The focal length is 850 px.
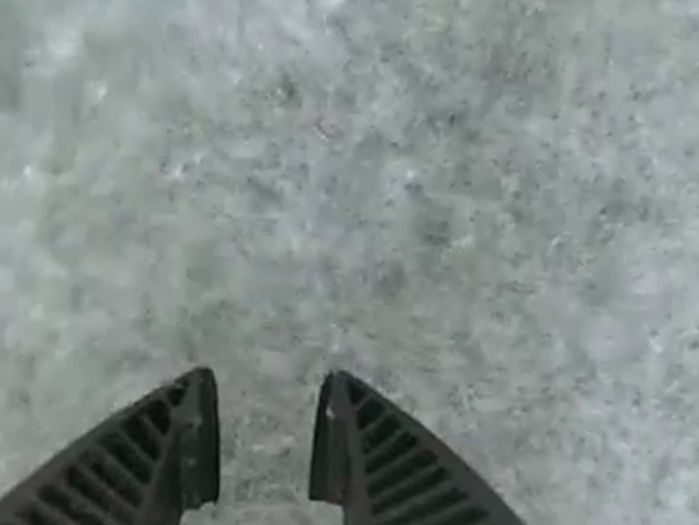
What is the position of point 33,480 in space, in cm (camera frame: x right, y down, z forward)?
(-3.7, 2.5, 9.8)

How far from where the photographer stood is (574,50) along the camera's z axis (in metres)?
0.153

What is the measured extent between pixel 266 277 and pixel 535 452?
0.055 metres

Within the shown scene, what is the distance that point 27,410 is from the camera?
12.9 cm

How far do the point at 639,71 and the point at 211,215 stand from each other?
0.080 m

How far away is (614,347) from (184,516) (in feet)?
0.258

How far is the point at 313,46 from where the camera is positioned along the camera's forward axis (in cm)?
14.2

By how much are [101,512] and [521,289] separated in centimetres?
8.2

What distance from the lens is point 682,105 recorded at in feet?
0.517

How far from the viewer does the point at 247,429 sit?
0.450 ft

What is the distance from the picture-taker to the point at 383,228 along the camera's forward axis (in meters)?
0.144

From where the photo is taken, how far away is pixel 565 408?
15.0 centimetres

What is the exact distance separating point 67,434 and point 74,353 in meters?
0.013

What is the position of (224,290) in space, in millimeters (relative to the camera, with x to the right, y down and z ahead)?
(-20, 5, 137)

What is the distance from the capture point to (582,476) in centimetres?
15.0

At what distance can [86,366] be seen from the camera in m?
0.132

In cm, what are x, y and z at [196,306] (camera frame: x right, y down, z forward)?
(-2.5, 0.7, 13.6)

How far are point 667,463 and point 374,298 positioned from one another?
60 mm
